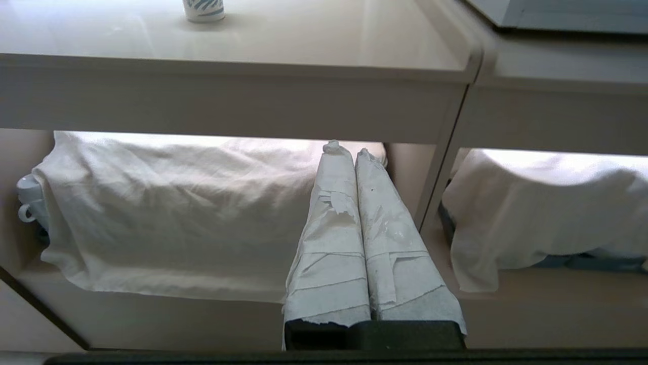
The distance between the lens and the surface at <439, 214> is 84.4 cm.
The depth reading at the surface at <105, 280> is 70.2 cm.
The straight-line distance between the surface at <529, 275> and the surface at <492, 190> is 24.0 cm.
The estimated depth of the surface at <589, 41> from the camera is 44.4 cm.
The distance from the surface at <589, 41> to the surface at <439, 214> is 48.9 cm.
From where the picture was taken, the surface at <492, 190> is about 67.2 cm away.
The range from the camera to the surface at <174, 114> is 40.9 cm.
